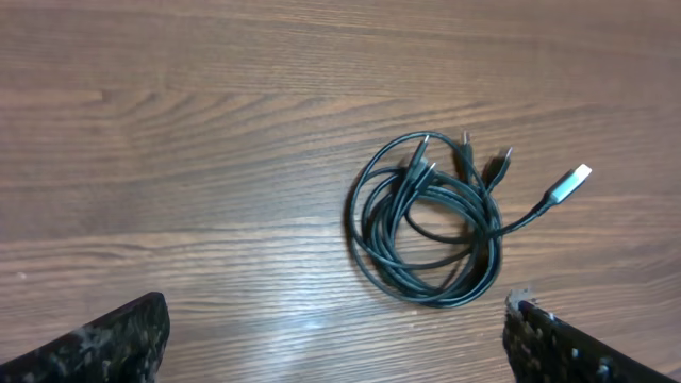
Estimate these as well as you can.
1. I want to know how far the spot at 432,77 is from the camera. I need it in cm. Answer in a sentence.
Relative to the camera, the spot at 432,77 sits at a depth of 37.5 cm.
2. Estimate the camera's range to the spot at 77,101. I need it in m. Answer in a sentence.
Along the camera's viewing axis, the spot at 77,101 is 0.273 m out.
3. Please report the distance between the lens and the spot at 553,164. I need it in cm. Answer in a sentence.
The distance from the camera to the spot at 553,164 is 37.1 cm.
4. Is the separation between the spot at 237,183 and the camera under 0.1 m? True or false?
False.
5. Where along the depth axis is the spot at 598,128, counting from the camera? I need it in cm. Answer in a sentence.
In this image, the depth of the spot at 598,128 is roughly 41.1 cm.
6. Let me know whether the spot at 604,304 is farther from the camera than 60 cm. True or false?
False.
